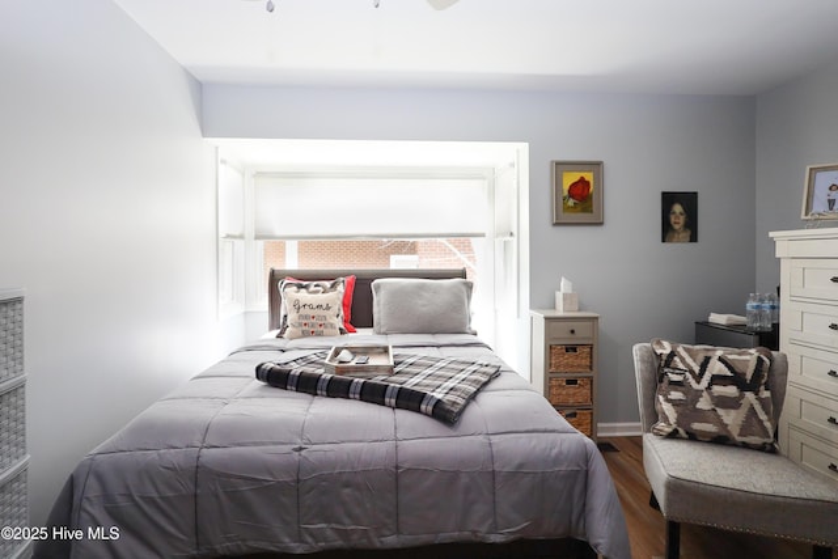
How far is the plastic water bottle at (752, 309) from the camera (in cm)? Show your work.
Edge pixels: (753, 292), (753, 329)
True span ≈ 23.3 cm
Span in pixels = 329 - 292 = 37 px
Focal length ≈ 490 px
Depth = focal length * true span / span in pixels = 490 * 23.3 / 37 = 308.6 cm
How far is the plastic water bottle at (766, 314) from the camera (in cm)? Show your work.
Edge pixels: (766, 293), (765, 330)
True span ≈ 23.3 cm
Span in pixels = sqrt((766 - 765)^2 + (330 - 293)^2) = 37 px
Depth = focal length * true span / span in pixels = 490 * 23.3 / 37 = 308.6 cm
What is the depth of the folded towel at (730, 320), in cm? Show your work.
Edge pixels: (707, 318), (747, 321)
True span ≈ 26.5 cm
Span in pixels = sqrt((747 - 707)^2 + (321 - 318)^2) = 40 px
Depth = focal length * true span / span in pixels = 490 * 26.5 / 40 = 324.6 cm
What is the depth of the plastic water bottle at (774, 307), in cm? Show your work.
Edge pixels: (773, 293), (776, 325)
True span ≈ 20.2 cm
Span in pixels = sqrt((776 - 773)^2 + (325 - 293)^2) = 32 px
Depth = focal length * true span / span in pixels = 490 * 20.2 / 32 = 309.3 cm
